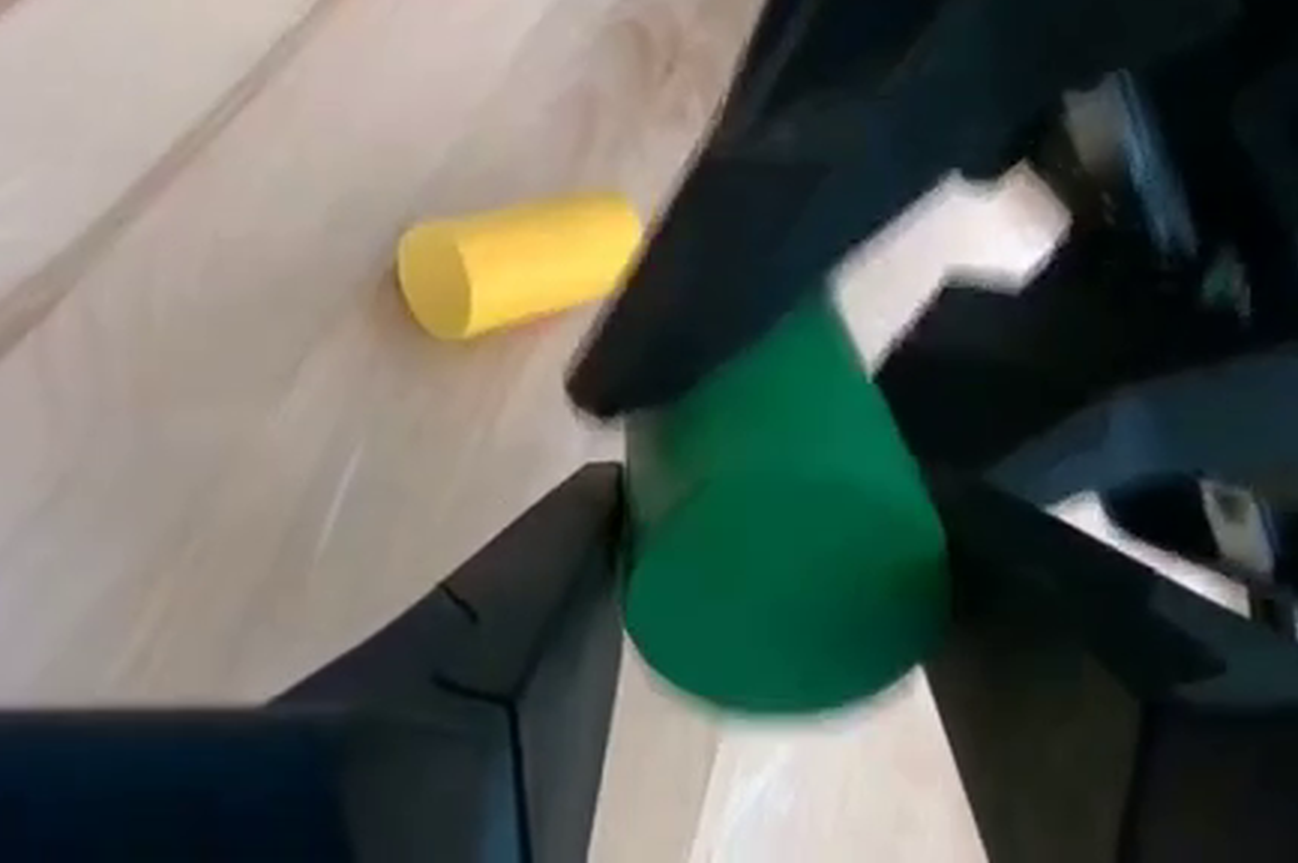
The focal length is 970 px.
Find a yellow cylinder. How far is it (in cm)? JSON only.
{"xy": [508, 265], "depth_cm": 23.6}
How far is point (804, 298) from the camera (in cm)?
10.5
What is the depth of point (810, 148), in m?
0.105
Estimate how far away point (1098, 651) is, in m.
0.064
